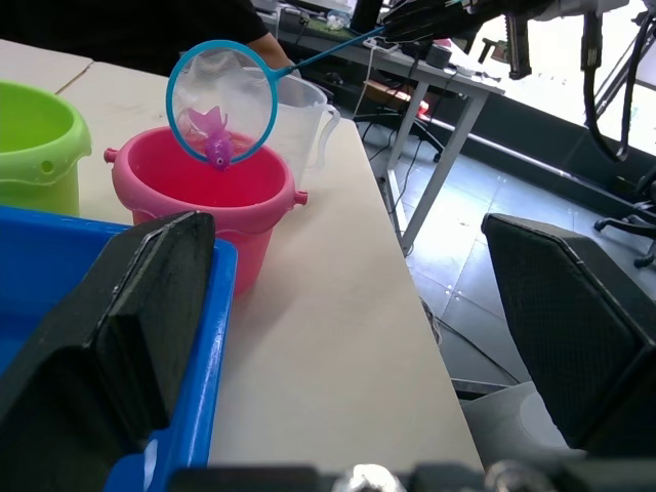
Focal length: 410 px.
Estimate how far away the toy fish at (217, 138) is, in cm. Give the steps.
Physical span ≈ 3.4 cm
Endpoints: (206, 113), (229, 164)
Span in the image = √((229 − 206)² + (164 − 113)²) = 56 px
Depth = focal length × physical span ÷ span in the image = 410 × 3.4 ÷ 56 = 24.9 cm
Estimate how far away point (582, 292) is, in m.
0.07
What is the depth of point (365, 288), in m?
0.35
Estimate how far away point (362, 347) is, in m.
0.30
